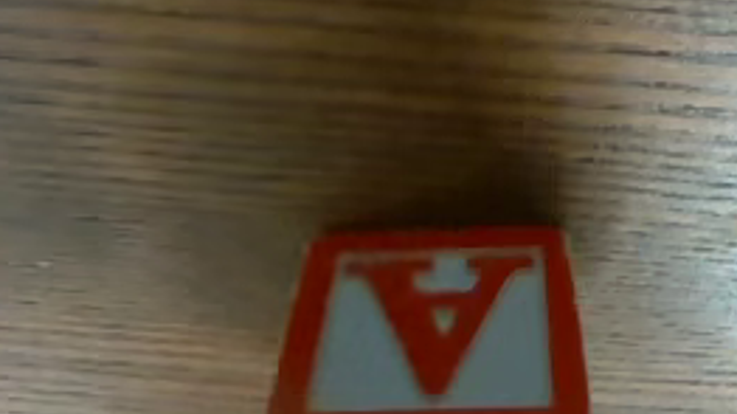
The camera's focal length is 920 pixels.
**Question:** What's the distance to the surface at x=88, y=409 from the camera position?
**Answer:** Close to 133 millimetres.

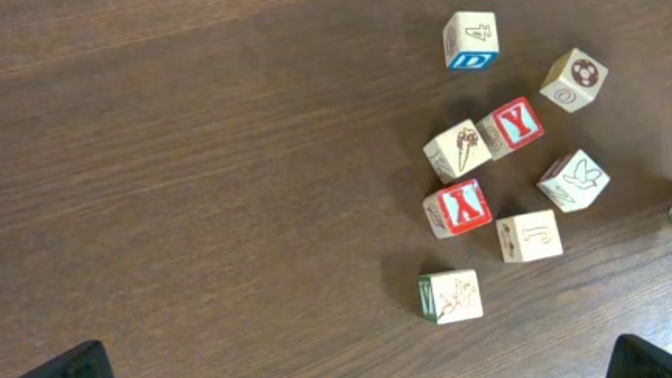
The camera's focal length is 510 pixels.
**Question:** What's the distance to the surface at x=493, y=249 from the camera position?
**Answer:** Close to 355 millimetres.

